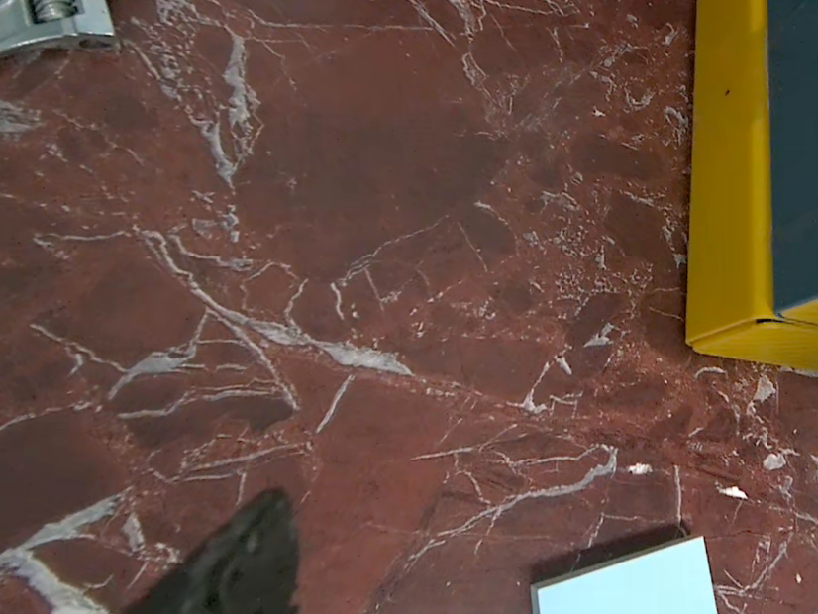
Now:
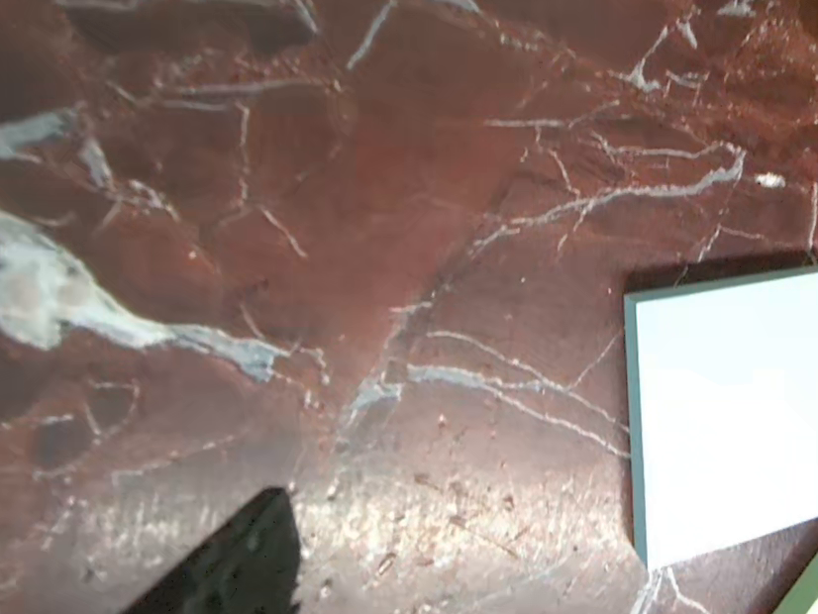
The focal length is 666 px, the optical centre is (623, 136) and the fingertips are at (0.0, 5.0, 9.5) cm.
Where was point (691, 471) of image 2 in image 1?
out of view
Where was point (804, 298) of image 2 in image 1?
[675, 567]
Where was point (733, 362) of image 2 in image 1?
out of view
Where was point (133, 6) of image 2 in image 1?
[172, 411]
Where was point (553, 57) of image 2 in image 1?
[465, 399]
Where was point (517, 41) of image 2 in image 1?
[439, 391]
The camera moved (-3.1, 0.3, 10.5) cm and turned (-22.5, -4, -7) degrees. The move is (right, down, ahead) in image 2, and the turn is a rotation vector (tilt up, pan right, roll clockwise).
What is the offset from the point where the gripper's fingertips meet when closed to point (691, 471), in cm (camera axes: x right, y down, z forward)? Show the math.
In image 1: out of view, so can't triangulate
Depth by eye: about 21.0 cm
Right of the camera: about 2.2 cm
Down from the camera: about 9.9 cm
From the fingertips = (right, down, depth) - fingertips = (2.2, 9.9, 21.0) - (0.0, 5.0, 9.5) = (2.2, 4.9, 11.5) cm
Between the fingers? no
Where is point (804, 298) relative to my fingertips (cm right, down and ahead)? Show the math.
In image 1: (675, 567)
Lens distortion: small
Corrected for the turn = (675, 567) rotated by (22.5, 4, 7) degrees = (680, 265)
Parallax in x = 680 - 804 = -124 px
Pixels from centre = 680 - 623 = 57 px
Depth = (focal length * move right - pixels from centre * move ahead) / parallax = (666 * (-3.1) - 57 * 10.5) / (-124) = (-2064.6 - 598.5) / (-124) = -2663.1 / (-124) = 21.5 cm
Right of the camera: about 5.9 cm
Down from the camera: about 4.9 cm
From the fingertips = (right, down, depth) - fingertips = (5.9, 4.9, 21.5) - (0.0, 5.0, 9.5) = (5.9, -0.1, 12.0) cm
Between the fingers? no
